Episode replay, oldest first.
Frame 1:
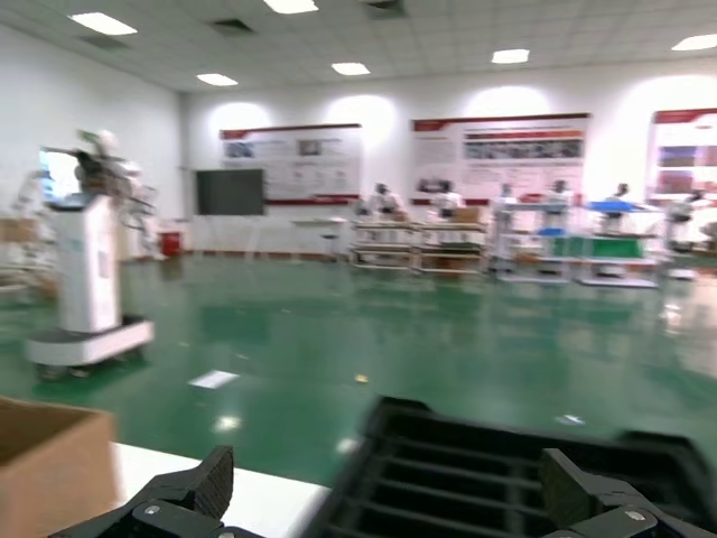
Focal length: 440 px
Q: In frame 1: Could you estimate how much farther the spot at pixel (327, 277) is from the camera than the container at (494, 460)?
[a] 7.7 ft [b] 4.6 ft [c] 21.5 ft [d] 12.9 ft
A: [c] 21.5 ft
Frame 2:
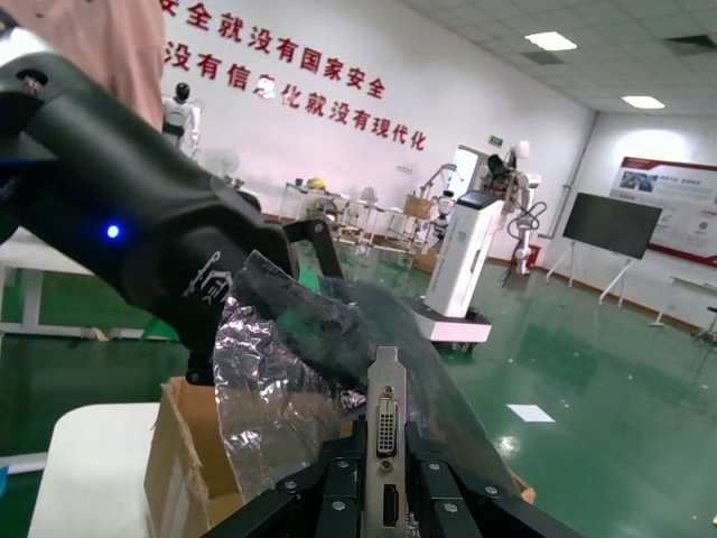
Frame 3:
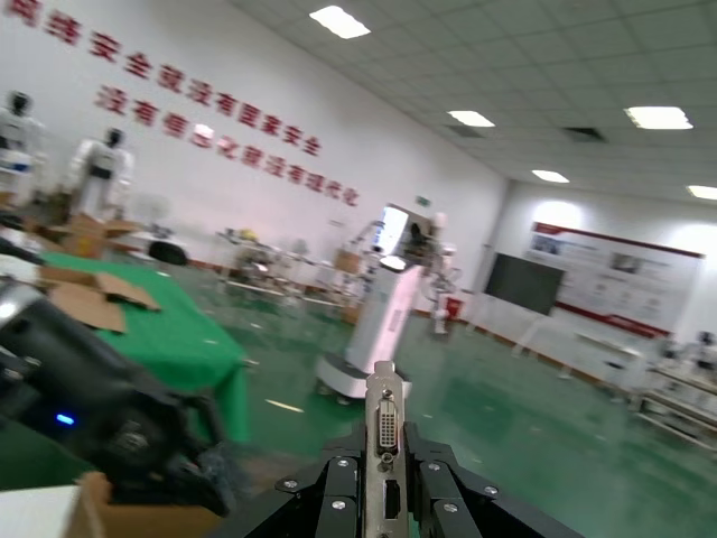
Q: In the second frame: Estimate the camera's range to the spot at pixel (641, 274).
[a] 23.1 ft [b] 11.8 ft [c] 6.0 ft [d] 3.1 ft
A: [a] 23.1 ft
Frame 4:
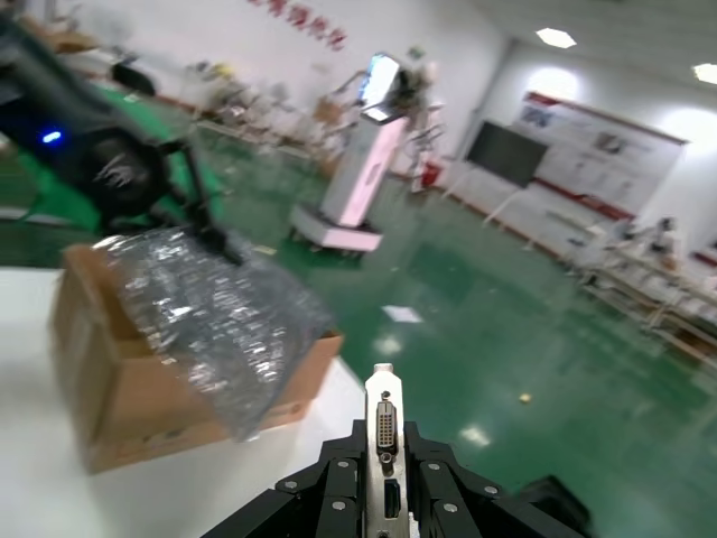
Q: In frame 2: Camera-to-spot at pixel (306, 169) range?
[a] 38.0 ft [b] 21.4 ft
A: [b] 21.4 ft
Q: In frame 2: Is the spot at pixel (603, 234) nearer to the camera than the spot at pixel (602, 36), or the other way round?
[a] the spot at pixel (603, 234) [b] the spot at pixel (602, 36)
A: [b] the spot at pixel (602, 36)
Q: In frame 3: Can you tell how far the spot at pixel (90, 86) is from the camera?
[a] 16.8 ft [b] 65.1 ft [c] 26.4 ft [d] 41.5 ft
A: [a] 16.8 ft
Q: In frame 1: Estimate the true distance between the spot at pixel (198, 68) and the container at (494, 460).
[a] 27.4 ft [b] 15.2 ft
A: [a] 27.4 ft
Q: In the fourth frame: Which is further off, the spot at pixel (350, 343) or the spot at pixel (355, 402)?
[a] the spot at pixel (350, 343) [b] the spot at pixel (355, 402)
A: [a] the spot at pixel (350, 343)
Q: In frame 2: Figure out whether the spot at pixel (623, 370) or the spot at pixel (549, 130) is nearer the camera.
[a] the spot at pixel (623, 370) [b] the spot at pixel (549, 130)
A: [a] the spot at pixel (623, 370)
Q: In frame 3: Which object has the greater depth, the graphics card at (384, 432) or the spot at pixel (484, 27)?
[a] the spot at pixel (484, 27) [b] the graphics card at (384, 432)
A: [a] the spot at pixel (484, 27)
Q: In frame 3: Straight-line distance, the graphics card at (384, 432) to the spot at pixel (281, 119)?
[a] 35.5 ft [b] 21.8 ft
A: [b] 21.8 ft
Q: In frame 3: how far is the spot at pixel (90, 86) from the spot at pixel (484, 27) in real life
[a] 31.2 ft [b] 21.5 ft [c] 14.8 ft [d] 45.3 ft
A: [c] 14.8 ft
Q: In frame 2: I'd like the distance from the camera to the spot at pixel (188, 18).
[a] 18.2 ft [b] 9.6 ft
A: [a] 18.2 ft
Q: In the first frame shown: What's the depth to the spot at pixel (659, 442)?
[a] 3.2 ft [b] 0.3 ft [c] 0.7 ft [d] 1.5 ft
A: [d] 1.5 ft
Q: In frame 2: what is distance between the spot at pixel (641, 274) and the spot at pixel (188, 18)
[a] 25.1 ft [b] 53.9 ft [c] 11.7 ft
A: [a] 25.1 ft
